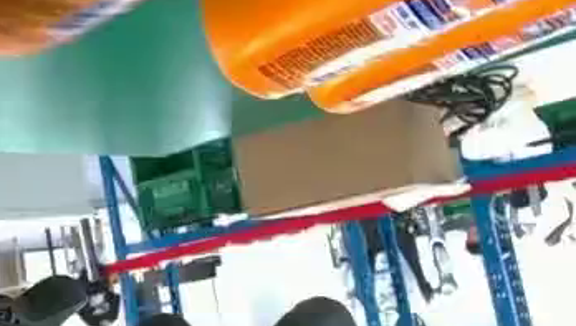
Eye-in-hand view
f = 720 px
Question: What's the range from the camera to the spot at <260, 172>?
Answer: That's 37.5 in.

Question: The spot at <482, 176> vs the spot at <255, 10>, which is nearer the lens?
Answer: That would be the spot at <255, 10>.

Question: Quick one: depth of the spot at <345, 181>?
Answer: That's 36.1 in.

Question: Find the distance between the spot at <353, 4> and the camera.
Answer: Roughly 13.0 in.

Question: Does the spot at <371, 177> lie farther from the camera than the spot at <371, 38>? (yes/no)
Answer: Yes

